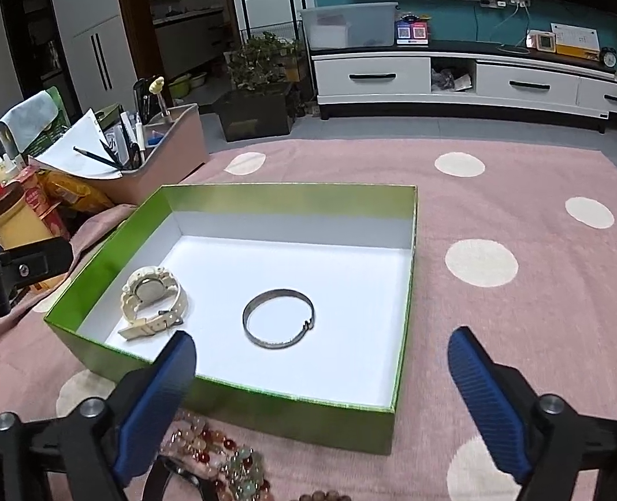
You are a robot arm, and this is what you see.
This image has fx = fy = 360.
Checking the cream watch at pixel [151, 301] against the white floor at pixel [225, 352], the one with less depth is the white floor.
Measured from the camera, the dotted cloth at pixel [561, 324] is 23.8 centimeters away.
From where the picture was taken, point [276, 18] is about 177.2 centimeters away.
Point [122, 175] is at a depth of 44.9 centimeters.
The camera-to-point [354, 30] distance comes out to 151.9 centimeters.
